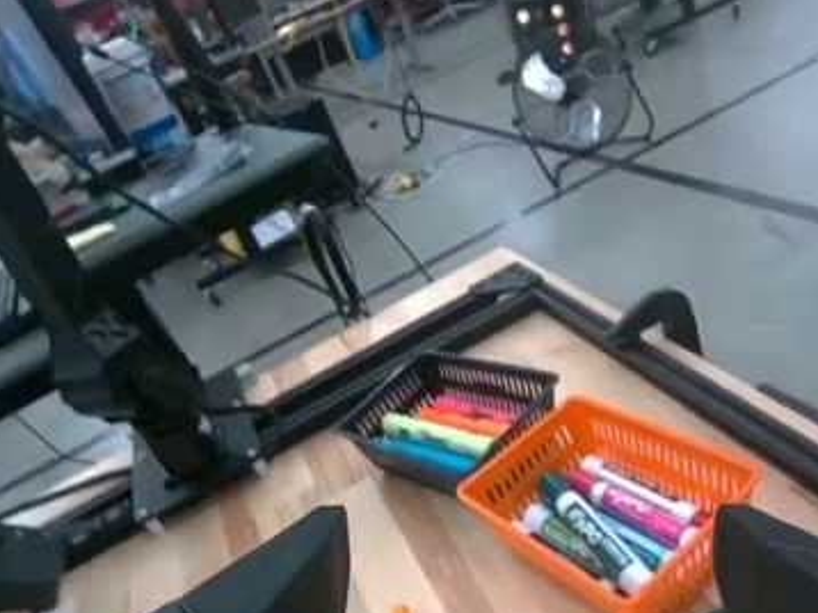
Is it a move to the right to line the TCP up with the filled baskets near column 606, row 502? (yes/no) Yes.
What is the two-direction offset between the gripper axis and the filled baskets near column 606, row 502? 3.2 inches right; 6.6 inches down.
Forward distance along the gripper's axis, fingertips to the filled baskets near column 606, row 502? 12.5 inches.
